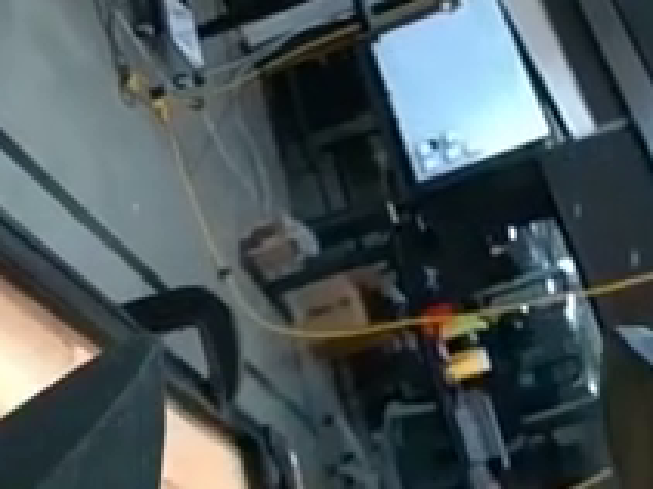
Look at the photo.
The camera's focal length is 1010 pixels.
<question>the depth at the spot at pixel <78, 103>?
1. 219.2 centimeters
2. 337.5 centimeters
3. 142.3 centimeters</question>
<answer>2.</answer>
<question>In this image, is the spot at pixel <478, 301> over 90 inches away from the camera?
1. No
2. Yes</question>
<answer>2.</answer>
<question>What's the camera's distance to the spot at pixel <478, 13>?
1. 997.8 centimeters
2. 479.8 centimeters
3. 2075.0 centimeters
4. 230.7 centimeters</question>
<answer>2.</answer>
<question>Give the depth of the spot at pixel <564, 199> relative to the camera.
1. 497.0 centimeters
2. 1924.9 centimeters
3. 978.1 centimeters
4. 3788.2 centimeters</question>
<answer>1.</answer>
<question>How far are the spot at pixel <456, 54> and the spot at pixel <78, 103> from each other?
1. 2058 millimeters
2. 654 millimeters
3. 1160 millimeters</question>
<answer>1.</answer>
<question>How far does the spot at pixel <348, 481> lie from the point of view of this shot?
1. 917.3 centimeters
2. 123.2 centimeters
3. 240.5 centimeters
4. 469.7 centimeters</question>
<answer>4.</answer>
